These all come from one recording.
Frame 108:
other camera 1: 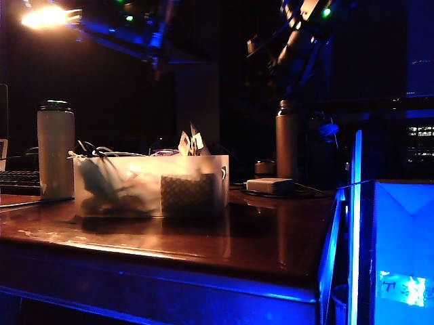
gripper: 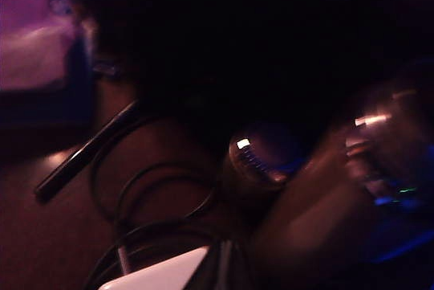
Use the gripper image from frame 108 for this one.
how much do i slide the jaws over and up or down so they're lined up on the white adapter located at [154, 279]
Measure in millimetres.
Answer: 65 left, 152 down
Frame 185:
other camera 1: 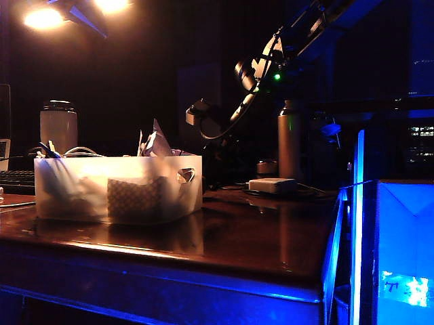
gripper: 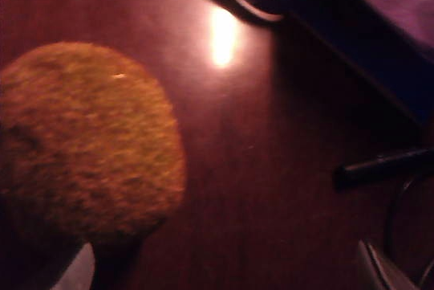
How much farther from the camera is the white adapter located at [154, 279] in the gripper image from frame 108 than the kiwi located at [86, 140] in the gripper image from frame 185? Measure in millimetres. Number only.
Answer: 147
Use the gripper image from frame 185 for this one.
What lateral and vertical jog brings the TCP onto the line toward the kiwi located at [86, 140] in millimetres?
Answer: 40 left, 18 up
